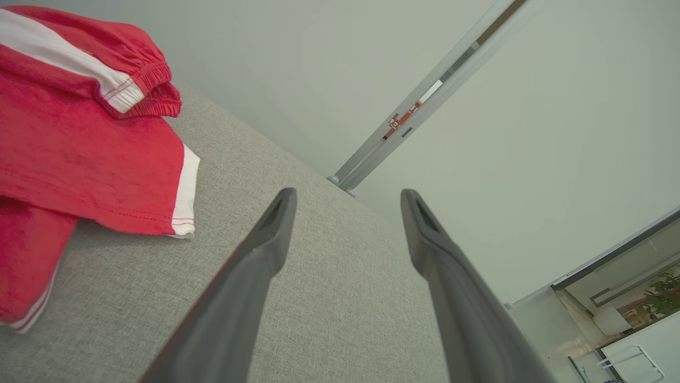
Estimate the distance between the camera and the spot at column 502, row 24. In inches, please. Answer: 23.4 in
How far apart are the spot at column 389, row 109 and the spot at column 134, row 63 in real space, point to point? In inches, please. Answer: 23.4 in
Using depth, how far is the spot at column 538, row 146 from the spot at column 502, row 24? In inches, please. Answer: 14.0 in
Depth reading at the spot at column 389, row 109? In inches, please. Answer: 27.6 in
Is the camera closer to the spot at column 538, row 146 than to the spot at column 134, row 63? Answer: no
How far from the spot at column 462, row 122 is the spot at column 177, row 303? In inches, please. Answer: 29.0 in
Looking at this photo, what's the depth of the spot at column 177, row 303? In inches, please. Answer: 7.1 in
